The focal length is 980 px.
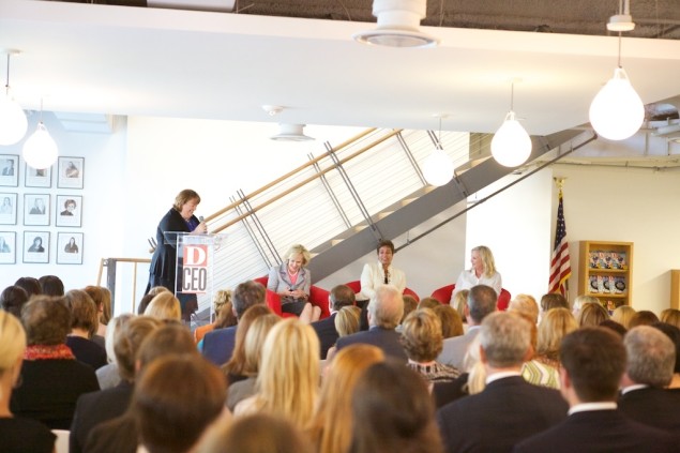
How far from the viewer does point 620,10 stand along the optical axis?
621 centimetres

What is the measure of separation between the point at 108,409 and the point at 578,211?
38.0 ft

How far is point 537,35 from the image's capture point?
6871 millimetres

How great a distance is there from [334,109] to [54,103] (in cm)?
291

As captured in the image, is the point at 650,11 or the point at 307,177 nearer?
the point at 650,11

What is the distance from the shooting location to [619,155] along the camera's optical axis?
12844 millimetres

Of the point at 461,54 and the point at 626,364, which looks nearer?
the point at 626,364

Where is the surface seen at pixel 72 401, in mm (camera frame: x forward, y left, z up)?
(4070, 1107, -722)

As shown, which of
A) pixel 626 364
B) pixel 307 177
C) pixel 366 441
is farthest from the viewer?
pixel 307 177

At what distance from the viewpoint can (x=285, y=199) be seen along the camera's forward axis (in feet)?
42.8

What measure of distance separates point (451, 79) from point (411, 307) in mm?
2150

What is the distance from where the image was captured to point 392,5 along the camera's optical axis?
5.63 m

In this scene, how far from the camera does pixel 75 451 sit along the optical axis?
11.0 ft

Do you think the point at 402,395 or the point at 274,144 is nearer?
the point at 402,395

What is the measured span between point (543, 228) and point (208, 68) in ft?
25.1

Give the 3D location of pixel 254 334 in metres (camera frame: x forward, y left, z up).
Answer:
(4.09, 0.36, -0.45)

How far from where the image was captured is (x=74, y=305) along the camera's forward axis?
215 inches

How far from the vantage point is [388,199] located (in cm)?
1311

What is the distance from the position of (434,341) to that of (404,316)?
244 cm

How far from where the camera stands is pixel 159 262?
9633mm

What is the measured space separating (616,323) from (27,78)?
5687 mm

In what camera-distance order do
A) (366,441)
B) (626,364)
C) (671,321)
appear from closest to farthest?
(366,441) → (626,364) → (671,321)

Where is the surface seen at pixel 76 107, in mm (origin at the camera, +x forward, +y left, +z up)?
(10508, 2811, 1268)
